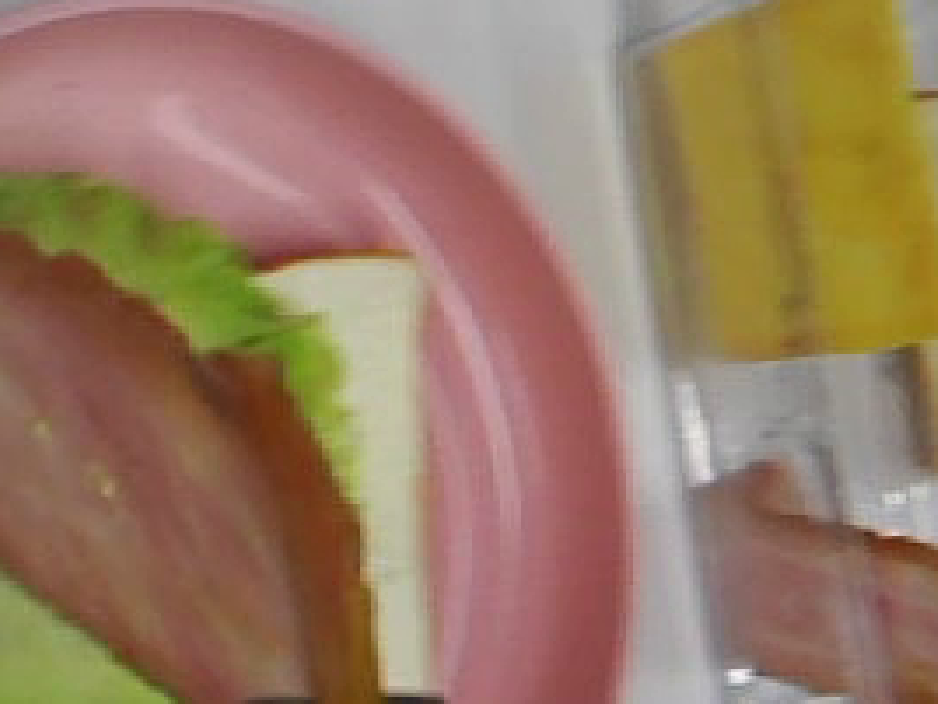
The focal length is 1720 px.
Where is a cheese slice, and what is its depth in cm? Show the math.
Pixel: (803, 236)
Endpoints: (759, 3), (830, 350)
Size in the image = sqrt((830 - 759)^2 + (350 - 3)^2) = 354 px
Actual size ≈ 7.8 cm
Depth = focal length * actual size / size in the image = 1720 * 7.8 / 354 = 37.9 cm
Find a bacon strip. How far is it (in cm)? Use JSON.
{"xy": [911, 628], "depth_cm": 37.6}
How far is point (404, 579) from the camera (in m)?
0.35
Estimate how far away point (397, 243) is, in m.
0.36
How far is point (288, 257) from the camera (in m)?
0.35
